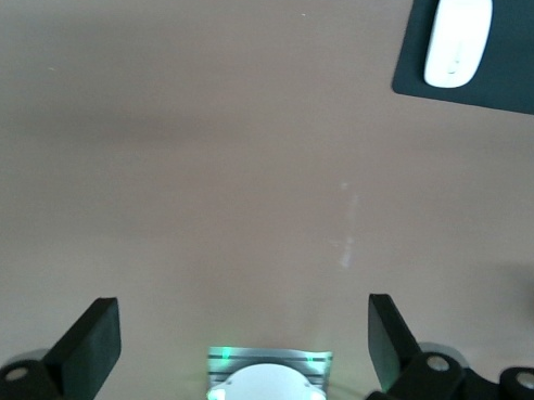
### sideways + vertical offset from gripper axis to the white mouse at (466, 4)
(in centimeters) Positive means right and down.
(21.4, -18.5)

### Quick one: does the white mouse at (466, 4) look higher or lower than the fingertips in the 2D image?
higher

